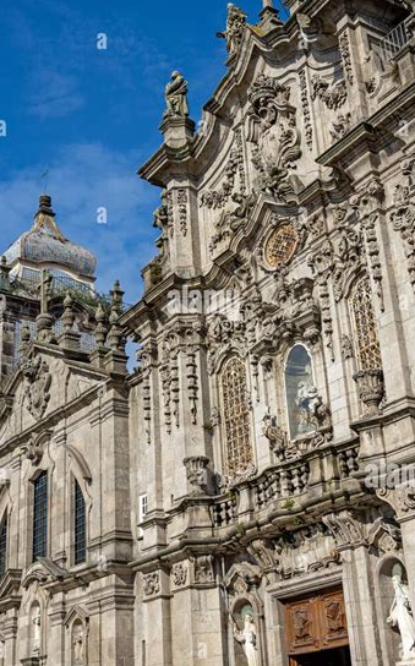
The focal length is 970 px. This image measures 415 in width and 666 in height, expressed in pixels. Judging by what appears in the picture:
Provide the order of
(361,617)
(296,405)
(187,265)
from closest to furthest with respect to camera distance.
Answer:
(361,617), (296,405), (187,265)

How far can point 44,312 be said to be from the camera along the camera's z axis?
28542 millimetres

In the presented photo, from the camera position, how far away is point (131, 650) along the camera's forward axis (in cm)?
2142

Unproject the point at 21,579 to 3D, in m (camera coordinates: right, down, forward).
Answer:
(-4.91, 6.51, 25.60)

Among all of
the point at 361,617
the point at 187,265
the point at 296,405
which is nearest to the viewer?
the point at 361,617

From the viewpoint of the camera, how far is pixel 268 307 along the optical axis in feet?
63.2

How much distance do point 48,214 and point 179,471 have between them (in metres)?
21.7

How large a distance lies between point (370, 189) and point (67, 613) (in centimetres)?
1281

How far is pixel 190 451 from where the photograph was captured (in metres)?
20.4

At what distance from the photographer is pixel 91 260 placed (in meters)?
38.7

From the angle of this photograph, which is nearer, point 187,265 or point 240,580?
point 240,580

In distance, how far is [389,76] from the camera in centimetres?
1743

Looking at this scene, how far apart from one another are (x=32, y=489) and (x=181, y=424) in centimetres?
783

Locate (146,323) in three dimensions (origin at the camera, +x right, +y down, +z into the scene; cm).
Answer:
(-142, -21, 2257)

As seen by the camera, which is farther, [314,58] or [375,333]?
[314,58]

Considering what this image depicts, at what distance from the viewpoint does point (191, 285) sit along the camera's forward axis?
21687 millimetres

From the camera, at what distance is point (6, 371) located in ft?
108

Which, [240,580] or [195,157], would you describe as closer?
[240,580]

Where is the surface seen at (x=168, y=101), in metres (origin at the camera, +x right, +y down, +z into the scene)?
(-0.96, -5.71, 23.89)

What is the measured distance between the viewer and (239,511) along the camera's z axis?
18.6m

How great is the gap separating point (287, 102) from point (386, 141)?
3.99m

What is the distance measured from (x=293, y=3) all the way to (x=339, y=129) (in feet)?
11.7

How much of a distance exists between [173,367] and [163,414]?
104 centimetres
